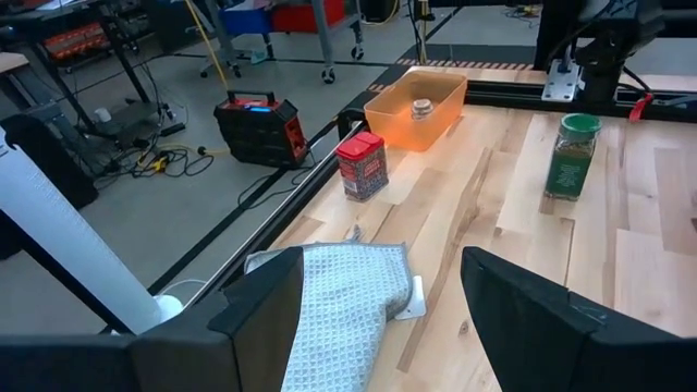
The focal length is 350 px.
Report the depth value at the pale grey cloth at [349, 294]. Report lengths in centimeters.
38.5 cm
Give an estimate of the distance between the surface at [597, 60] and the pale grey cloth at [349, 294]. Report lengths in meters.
0.550 m
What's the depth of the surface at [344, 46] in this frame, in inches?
154.8 in
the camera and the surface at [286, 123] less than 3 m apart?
Yes
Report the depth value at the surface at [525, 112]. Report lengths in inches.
26.2 in
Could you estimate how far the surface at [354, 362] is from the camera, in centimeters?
33.3 cm
